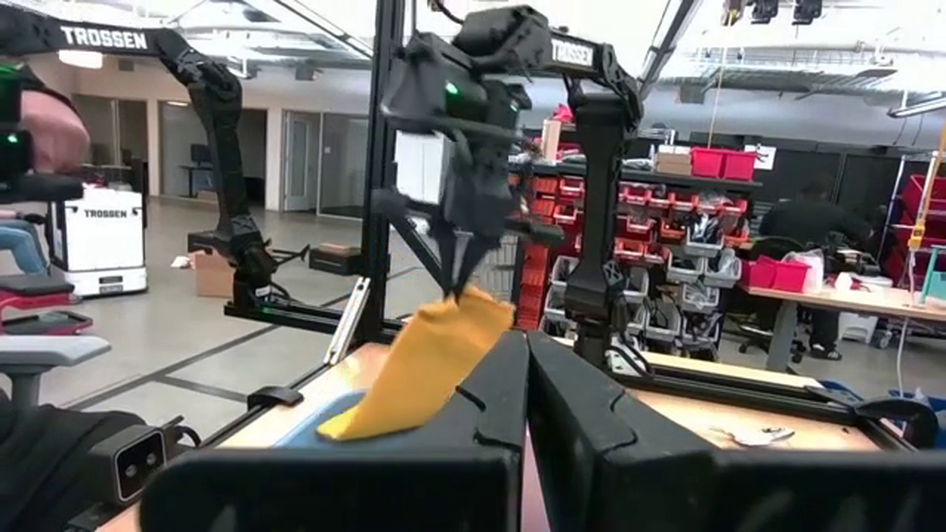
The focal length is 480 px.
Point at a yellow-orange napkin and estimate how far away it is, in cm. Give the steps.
Position in the image: (451, 333)
Edge pixels: (362, 438), (485, 293)
Size in pixels = sqrt((485 - 362)^2 + (438 - 293)^2) = 190 px
True size: about 19.4 cm
Distance from the camera = focal length * true size / size in pixels = 480 * 19.4 / 190 = 49.0 cm
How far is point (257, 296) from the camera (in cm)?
82.7
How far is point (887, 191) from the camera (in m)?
3.55
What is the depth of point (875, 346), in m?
3.56
